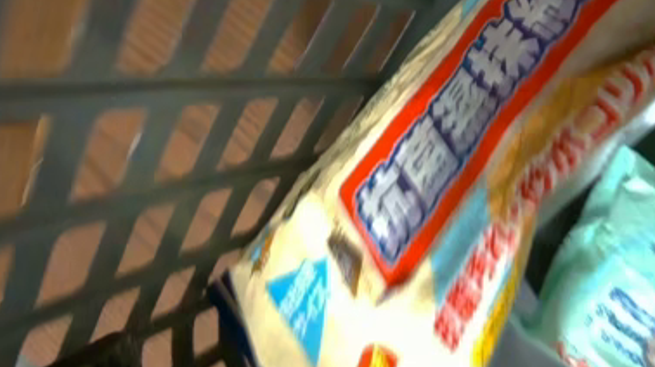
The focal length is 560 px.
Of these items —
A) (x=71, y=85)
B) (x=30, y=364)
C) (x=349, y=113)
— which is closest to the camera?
(x=71, y=85)

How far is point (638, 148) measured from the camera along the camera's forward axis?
0.562 feet

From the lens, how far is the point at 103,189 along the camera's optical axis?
0.468ft

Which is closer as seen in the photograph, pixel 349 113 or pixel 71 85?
pixel 71 85

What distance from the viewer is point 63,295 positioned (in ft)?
0.530

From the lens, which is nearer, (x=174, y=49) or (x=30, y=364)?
(x=174, y=49)

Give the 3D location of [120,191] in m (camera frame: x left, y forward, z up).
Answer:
(0.050, 0.147, -0.002)

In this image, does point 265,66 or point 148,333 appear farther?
point 148,333

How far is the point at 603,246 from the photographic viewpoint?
0.161 m

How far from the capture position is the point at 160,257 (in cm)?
18.3

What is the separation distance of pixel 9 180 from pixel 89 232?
3.2 cm

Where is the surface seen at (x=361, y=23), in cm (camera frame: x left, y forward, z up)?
(-1.0, 16.9, 4.8)

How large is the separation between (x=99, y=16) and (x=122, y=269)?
0.087 meters

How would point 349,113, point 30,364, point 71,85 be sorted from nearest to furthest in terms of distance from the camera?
1. point 71,85
2. point 30,364
3. point 349,113

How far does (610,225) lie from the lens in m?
0.160

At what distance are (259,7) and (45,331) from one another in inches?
4.23

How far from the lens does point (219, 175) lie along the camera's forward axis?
175mm

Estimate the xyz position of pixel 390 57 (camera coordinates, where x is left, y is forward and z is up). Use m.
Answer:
(-0.023, 0.198, 0.045)

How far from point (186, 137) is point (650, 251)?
13.3cm

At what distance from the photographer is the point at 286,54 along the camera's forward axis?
154 mm

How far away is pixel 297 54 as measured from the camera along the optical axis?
157 millimetres

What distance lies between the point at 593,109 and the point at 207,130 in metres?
0.097

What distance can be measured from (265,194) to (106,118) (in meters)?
0.085
